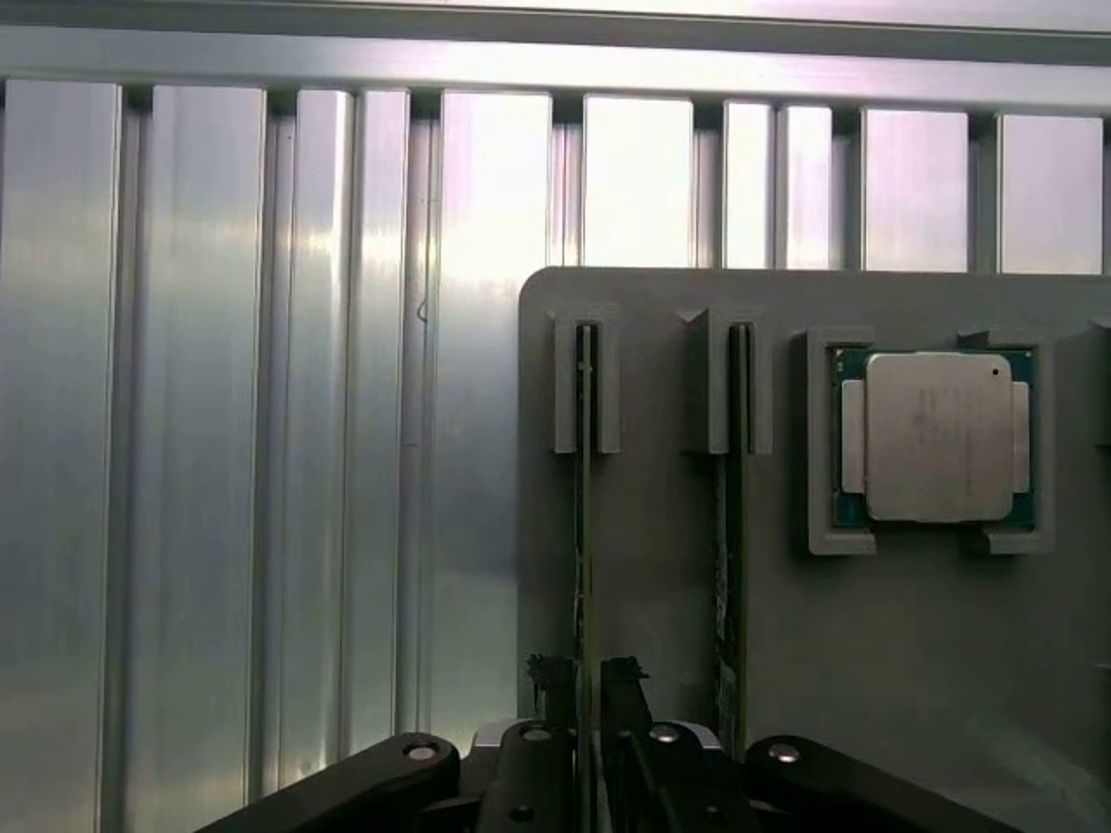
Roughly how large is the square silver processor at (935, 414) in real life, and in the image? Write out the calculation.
True size ≈ 4.3 cm
Edge pixels: (935, 353), (935, 523)
Apparent size = 523 - 353 = 170 px
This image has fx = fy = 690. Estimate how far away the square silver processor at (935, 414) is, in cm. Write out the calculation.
Depth = focal length * true size / apparent size = 690 * 4.3 / 170 = 17.5 cm
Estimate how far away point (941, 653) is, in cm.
18.3
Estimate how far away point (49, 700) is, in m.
0.18
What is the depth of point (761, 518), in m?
0.18
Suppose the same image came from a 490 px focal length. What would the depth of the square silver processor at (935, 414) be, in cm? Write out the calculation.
Depth = focal length * true size / apparent size = 490 * 4.3 / 170 = 12.4 cm
